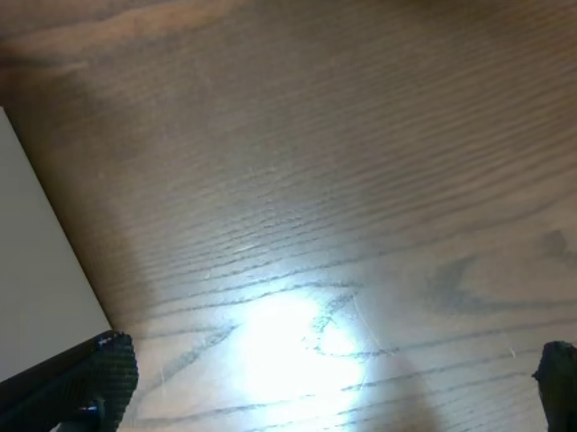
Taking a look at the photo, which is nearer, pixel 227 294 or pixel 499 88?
pixel 499 88

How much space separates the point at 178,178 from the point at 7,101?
10.8cm

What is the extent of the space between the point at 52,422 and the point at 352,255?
0.693ft

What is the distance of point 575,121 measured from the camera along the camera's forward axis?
239mm

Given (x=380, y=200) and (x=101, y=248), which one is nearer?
(x=380, y=200)

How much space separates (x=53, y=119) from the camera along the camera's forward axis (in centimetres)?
27.0

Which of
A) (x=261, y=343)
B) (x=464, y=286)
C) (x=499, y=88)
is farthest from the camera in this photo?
(x=261, y=343)

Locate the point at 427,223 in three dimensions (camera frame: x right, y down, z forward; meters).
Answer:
(0.087, 0.005, 0.261)

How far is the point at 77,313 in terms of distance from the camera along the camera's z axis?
0.270m

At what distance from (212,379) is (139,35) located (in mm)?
222

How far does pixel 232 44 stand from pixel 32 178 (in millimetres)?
146

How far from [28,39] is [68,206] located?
0.098 meters

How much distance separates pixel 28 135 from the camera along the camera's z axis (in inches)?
10.77

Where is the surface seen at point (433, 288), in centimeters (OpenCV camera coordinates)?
(9.4, 4.7, 27.0)

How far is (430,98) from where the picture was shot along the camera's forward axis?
245 millimetres

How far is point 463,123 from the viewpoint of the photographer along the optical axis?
0.807ft

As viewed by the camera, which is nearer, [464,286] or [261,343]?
[464,286]

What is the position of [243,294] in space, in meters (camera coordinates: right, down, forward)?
(-0.028, 0.051, 0.283)

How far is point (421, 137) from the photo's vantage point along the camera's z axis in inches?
9.85

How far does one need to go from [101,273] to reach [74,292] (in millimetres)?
19

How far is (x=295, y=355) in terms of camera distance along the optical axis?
290mm

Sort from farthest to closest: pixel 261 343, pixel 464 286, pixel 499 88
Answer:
pixel 261 343 > pixel 464 286 > pixel 499 88

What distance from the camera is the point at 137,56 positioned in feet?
0.842
